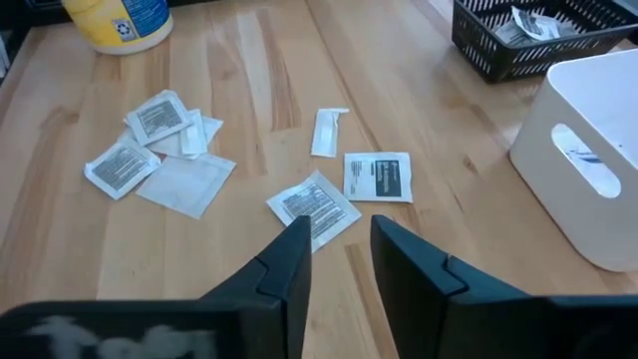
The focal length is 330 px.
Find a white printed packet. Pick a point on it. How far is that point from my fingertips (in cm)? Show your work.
Where the fingertips would meet: pixel (349, 232), depth ~ 10.9 cm
White printed packet: pixel (377, 171), depth ~ 27.8 cm
Forward = object depth - fingertip depth = 27.8 - 10.9 = 16.9 cm
Right of the fingertips ~ 4.0 cm
Down from the fingertips ~ -2.4 cm
Distance = sqrt(forward**2 + right**2 + down**2) = sqrt(16.9**2 + 4.0**2 + (-2.4)**2) = 17.5 cm
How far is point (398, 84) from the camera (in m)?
0.346
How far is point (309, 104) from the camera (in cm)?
33.2
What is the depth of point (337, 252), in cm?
23.7
